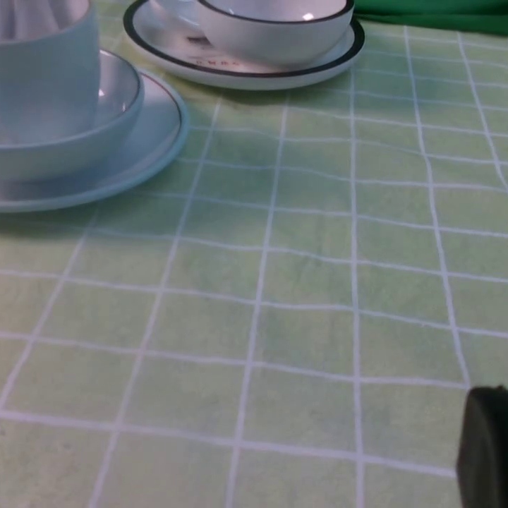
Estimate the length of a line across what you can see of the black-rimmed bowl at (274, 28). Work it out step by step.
Actual size ≈ 9.8 cm
Opposite edges: (204, 34), (343, 34)
Apparent size = 343 − 204 = 139 px
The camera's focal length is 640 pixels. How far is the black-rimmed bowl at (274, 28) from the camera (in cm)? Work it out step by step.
Depth = focal length × actual size / apparent size = 640 × 9.8 / 139 = 45.1 cm
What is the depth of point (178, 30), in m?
0.516
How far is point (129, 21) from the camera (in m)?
0.493
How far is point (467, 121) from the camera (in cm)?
46.5
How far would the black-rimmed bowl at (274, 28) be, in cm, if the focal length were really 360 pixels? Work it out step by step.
Depth = focal length × actual size / apparent size = 360 × 9.8 / 139 = 25.4 cm
